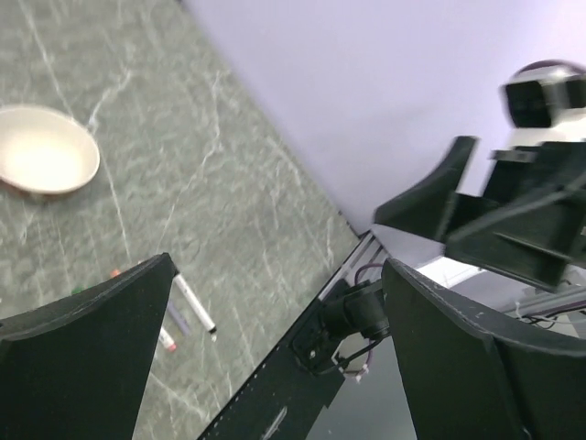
the spot at pixel 32,372 or the spot at pixel 433,381 nearer camera:
The spot at pixel 32,372
the spot at pixel 222,317-the spot at pixel 552,247 closer to camera:
The spot at pixel 552,247
the spot at pixel 386,340 vs the spot at pixel 379,239 farther:
The spot at pixel 379,239
viewer distance to the spot at pixel 306,95:
79 cm
